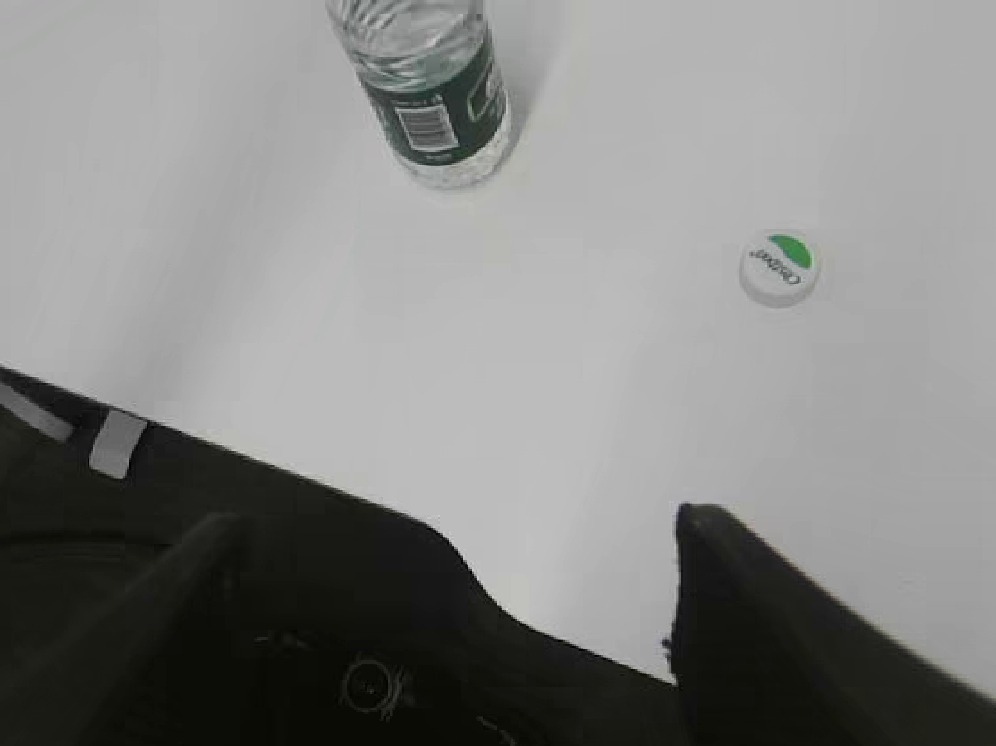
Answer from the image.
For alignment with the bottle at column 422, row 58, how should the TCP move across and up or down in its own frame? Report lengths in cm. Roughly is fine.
1cm left, then 5cm up

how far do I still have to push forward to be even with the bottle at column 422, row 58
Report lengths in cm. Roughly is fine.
~25cm

